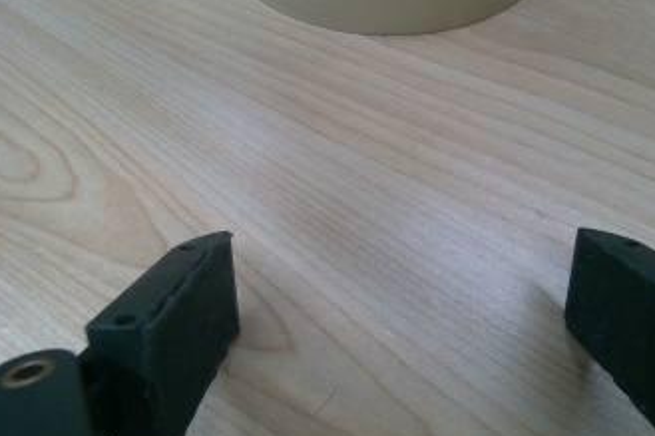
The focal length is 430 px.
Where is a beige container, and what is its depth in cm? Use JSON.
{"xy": [383, 8], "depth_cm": 14.1}
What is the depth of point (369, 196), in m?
0.118
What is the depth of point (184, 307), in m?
0.065
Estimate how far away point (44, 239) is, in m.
0.111
